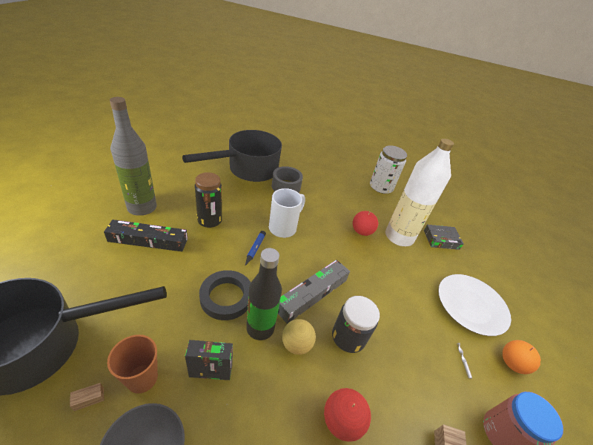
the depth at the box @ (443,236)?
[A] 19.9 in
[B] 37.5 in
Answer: B
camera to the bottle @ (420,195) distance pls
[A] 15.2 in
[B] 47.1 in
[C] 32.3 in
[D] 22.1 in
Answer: C
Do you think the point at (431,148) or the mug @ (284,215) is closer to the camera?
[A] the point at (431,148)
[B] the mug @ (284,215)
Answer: B
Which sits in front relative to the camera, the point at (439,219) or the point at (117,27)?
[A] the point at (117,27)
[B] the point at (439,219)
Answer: B
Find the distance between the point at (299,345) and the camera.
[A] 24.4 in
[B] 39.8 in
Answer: A
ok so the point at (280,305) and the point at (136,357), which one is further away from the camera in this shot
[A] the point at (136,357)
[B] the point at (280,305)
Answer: B
